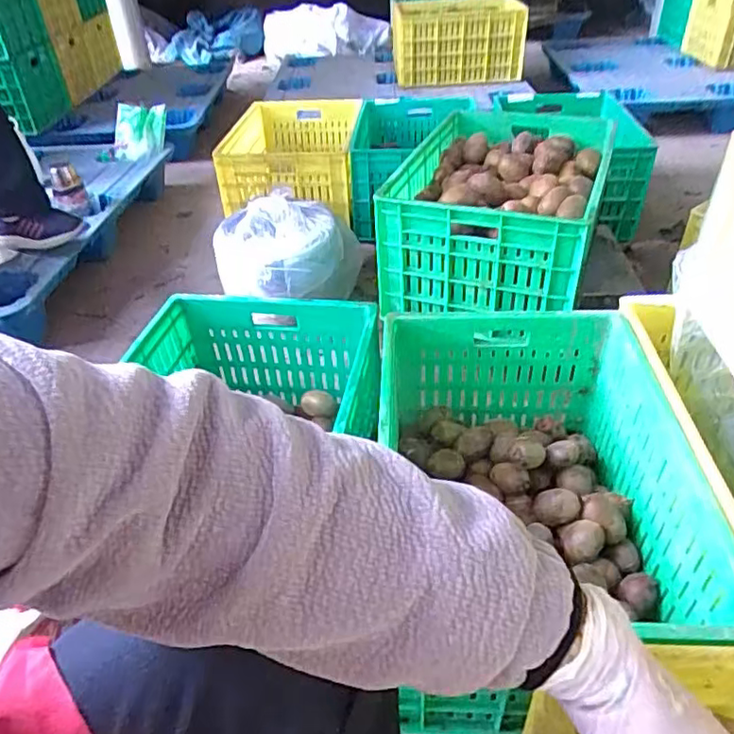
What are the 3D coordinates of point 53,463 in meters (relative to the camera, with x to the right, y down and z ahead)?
(-0.117, 0.036, 0.220)

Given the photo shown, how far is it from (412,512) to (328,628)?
0.063m

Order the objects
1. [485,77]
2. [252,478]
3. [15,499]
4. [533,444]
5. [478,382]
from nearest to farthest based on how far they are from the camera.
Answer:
[15,499] → [252,478] → [533,444] → [478,382] → [485,77]

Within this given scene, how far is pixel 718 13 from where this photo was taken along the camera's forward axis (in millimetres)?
1841

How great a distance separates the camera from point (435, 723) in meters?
0.682

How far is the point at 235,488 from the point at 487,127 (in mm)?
1178

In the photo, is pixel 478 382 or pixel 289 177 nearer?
pixel 478 382

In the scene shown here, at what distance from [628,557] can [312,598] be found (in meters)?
0.624

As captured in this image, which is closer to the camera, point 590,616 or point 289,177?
point 590,616

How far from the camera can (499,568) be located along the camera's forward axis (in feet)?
0.885

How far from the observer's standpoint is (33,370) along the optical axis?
0.230m

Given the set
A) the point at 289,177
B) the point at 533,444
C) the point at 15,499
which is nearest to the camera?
the point at 15,499

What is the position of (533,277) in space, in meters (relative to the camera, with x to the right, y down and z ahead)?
(0.267, -0.145, 0.954)

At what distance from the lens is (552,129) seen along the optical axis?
1.171 m

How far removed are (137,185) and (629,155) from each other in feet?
4.213

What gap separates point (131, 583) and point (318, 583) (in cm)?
8.0

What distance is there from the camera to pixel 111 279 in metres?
1.637

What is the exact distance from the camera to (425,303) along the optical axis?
1.083 meters

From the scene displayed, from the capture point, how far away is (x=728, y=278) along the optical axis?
29.34 inches

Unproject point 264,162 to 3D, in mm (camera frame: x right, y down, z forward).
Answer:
(-264, -528, 1521)

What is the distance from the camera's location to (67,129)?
6.991 ft

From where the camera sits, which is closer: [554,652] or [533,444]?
[554,652]

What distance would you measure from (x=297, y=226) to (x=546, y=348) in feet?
2.080
